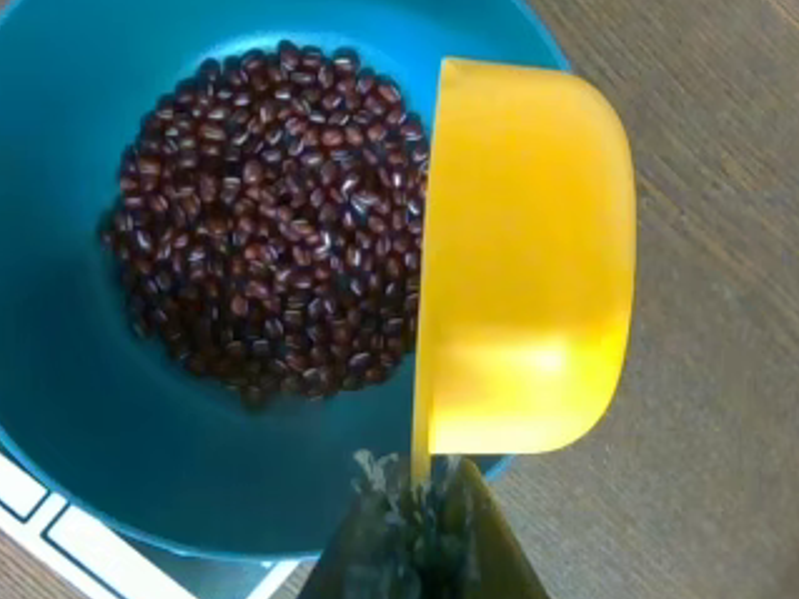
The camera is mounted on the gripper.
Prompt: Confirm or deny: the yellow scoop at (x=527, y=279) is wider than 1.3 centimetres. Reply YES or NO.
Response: YES.

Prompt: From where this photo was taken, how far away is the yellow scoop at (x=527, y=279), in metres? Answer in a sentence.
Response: Along the camera's viewing axis, the yellow scoop at (x=527, y=279) is 0.093 metres out.

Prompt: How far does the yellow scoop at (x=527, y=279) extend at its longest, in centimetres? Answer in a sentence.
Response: At its longest, the yellow scoop at (x=527, y=279) measures roughly 4.9 centimetres.

